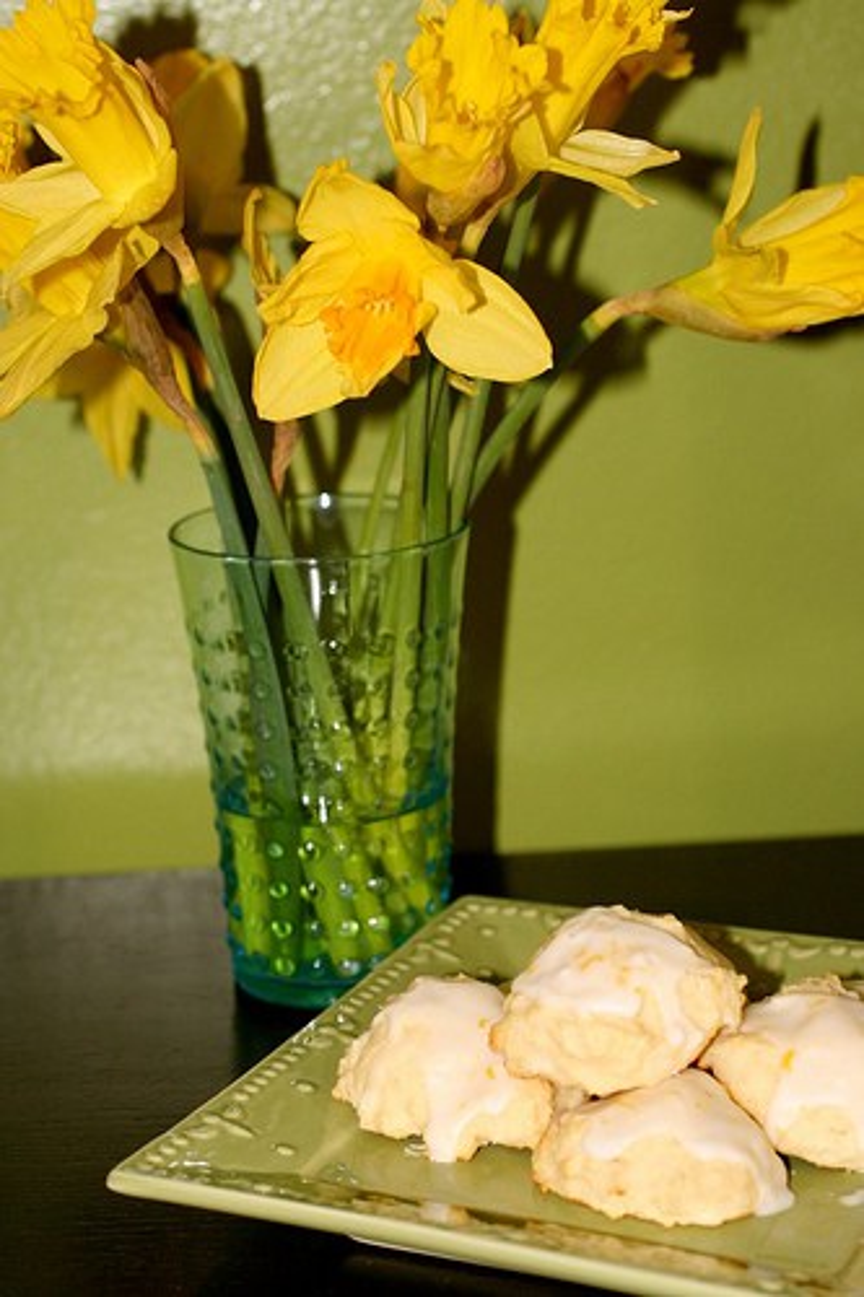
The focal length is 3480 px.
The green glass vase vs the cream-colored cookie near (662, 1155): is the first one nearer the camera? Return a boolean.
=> false
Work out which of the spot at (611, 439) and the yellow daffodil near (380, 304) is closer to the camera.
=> the yellow daffodil near (380, 304)
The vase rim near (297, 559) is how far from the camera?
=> 1.015 m
